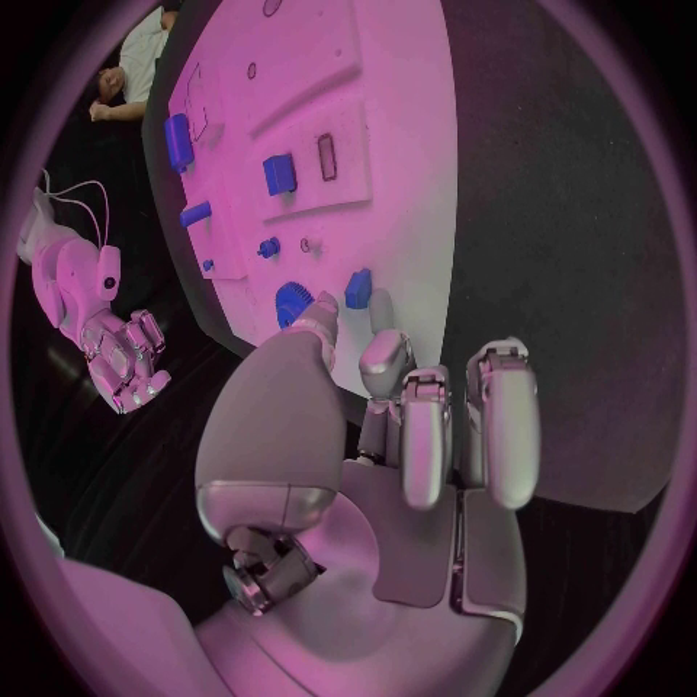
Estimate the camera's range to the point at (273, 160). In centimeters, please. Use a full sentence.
The distance from the camera to the point at (273, 160) is 10.7 cm.
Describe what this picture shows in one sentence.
A robot hand with several fingers reaches toward a pale table holding blue parts and boards with cut-out shapes, while another robot hand and part of a person are visible to the left.
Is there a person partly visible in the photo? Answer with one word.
Yes
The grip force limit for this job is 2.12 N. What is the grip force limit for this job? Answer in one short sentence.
The grip force limit is 2.12 N.
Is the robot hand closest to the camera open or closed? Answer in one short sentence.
The hand is open, with its thumb and fingers apart.
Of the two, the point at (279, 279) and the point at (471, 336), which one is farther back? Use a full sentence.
When the point at (279, 279) and the point at (471, 336) are compared by camera distance, the farther is the point at (279, 279).
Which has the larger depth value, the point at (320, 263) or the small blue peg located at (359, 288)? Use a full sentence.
Of the point at (320, 263) and the small blue peg located at (359, 288), the camera is farther from the point at (320, 263).
